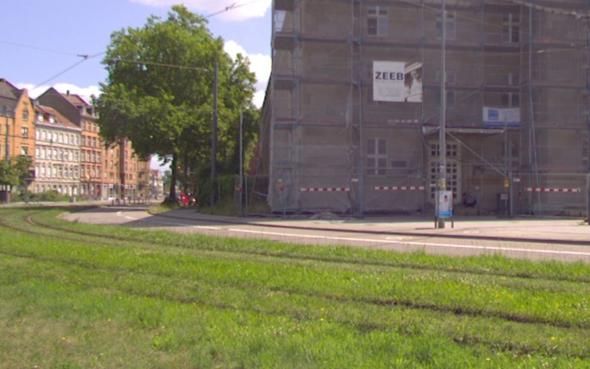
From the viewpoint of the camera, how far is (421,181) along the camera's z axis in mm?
31866

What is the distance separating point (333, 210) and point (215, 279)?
887 inches

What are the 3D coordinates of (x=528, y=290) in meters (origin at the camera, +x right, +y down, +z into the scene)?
(3.30, 1.46, 9.23)

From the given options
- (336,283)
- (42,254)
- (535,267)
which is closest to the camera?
(336,283)

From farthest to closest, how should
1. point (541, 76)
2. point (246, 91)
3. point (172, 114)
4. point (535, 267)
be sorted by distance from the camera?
1. point (246, 91)
2. point (172, 114)
3. point (541, 76)
4. point (535, 267)

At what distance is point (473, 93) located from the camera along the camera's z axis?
33.6 meters

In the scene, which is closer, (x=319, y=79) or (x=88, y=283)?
(x=88, y=283)

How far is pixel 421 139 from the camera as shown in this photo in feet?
105

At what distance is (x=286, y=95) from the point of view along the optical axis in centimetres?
3158

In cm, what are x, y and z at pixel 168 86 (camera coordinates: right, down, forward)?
(-1058, -810, 5857)

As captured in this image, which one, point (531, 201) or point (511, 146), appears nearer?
point (531, 201)

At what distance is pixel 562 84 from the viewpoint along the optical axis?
3118cm

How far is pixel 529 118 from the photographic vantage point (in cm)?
3409

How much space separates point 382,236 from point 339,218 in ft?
28.2

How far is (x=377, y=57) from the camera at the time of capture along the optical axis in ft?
110

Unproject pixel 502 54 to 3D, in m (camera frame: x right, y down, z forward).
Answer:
(10.78, -6.55, 33.76)

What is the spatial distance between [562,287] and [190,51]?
51501mm

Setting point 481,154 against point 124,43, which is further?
point 124,43

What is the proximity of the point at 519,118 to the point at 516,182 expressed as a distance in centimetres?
353

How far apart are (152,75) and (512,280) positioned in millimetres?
57133

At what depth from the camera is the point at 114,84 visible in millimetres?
57168

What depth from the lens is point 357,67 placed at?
109ft

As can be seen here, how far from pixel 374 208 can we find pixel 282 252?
1829 cm
